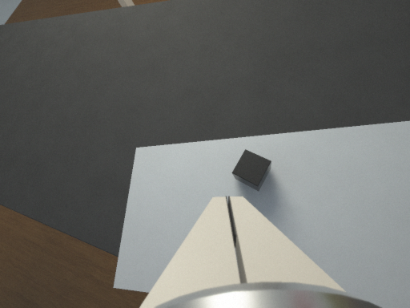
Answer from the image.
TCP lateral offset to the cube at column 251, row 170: right by 0.05 m
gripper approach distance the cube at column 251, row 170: 0.12 m
